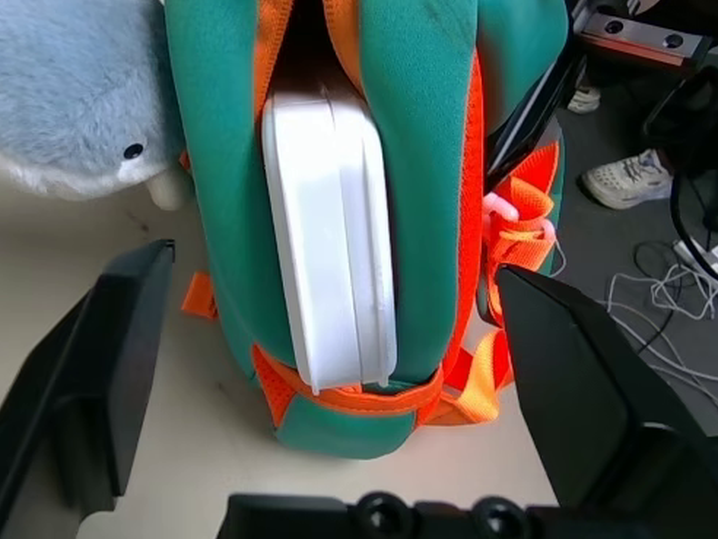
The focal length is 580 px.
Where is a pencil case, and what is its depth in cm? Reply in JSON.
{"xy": [327, 235], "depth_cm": 14.7}
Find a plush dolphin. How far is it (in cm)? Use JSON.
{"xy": [18, 85], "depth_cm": 14.0}
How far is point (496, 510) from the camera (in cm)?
6.2
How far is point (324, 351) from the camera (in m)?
0.162
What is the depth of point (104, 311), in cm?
9.4
